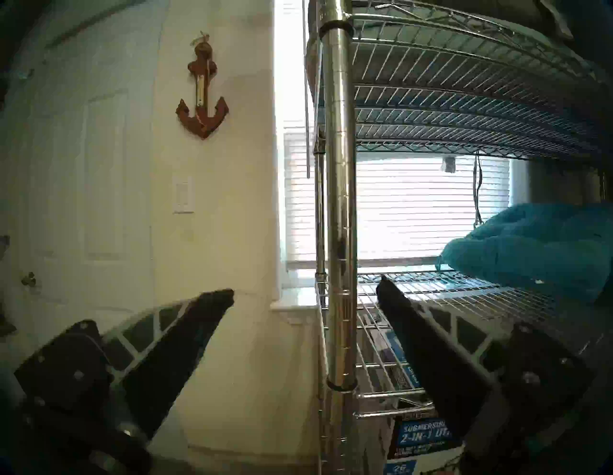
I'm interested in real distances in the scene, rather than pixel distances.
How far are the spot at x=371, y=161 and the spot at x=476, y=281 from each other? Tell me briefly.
474 mm

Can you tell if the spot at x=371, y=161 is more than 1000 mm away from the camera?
nope

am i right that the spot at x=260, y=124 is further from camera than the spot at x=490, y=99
yep

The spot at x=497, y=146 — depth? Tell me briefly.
Roughly 551 mm.

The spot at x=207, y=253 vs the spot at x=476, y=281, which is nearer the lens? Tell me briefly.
Closer: the spot at x=476, y=281

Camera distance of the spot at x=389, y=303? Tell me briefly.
I'd say 101 mm.

